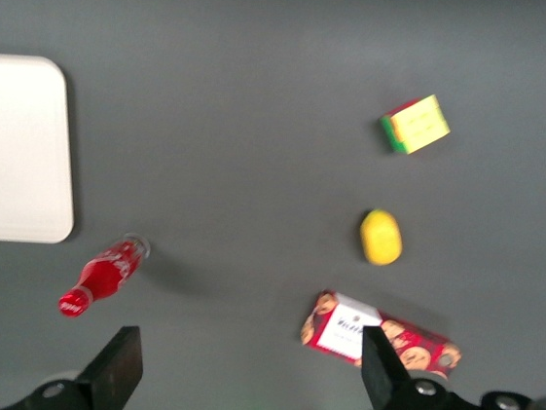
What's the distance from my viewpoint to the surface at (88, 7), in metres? ~0.512 metres
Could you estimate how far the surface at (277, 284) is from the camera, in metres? ~0.604 metres
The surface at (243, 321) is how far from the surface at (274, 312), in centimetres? ~5.4 centimetres
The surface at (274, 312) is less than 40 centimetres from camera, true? no
